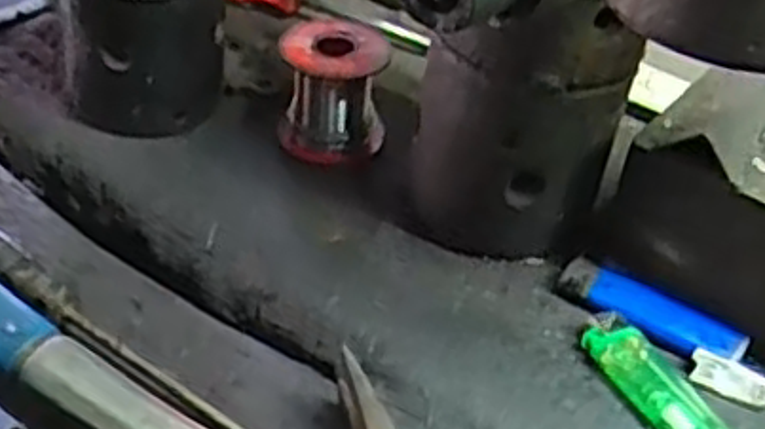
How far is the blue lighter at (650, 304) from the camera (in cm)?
46.6
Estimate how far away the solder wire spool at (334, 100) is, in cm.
55.3
